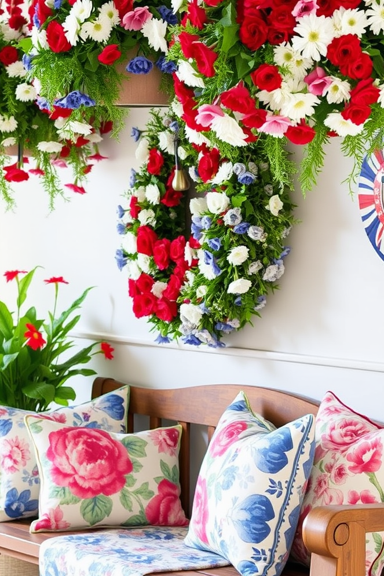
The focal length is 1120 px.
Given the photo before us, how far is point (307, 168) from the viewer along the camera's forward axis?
6.91 ft

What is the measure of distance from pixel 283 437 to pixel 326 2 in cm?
113

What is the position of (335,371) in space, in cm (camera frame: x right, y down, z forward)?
(39, 23, 307)

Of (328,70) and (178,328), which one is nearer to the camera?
(328,70)

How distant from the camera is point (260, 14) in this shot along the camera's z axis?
1.98 m

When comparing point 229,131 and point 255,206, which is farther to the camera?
point 255,206

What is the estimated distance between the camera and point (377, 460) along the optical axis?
2.67 meters

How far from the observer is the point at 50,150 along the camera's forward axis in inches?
127

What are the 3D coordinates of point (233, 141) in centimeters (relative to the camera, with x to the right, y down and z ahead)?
(8, -27, 204)

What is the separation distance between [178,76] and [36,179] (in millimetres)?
2084

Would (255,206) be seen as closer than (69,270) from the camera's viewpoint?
Yes

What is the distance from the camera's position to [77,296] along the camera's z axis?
3.97 meters

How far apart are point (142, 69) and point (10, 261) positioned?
1.99 m

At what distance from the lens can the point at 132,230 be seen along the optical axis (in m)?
3.51

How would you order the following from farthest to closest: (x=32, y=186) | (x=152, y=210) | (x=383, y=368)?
1. (x=32, y=186)
2. (x=152, y=210)
3. (x=383, y=368)

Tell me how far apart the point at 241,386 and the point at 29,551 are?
766 mm

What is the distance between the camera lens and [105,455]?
3.28 meters

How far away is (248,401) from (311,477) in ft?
1.44

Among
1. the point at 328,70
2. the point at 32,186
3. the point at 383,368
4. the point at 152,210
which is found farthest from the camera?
the point at 32,186

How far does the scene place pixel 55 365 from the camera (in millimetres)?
3800

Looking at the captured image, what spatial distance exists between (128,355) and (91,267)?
35 centimetres

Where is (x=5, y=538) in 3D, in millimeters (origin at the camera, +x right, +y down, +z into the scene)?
(-548, 736, 3294)

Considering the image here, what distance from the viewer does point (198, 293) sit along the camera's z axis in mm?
3235
